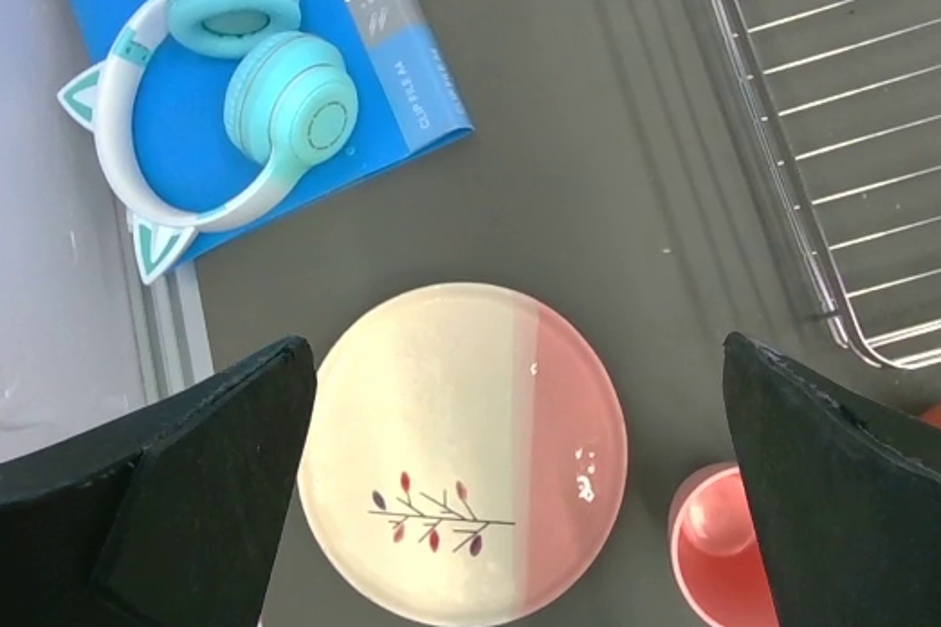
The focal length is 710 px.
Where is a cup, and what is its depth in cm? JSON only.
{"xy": [714, 554], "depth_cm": 41.0}
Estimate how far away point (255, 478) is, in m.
0.118
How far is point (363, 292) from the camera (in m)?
0.475
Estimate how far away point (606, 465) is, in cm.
42.9
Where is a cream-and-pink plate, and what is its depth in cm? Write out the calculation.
Location: (462, 476)
Edges: (432, 624), (500, 289)
Size in the image = √((500 − 432)² + (624 − 289)²) = 342 px
Actual size ≈ 20.9 cm
Distance = focal length × actual size / size in the image = 710 × 20.9 / 342 = 43.4 cm
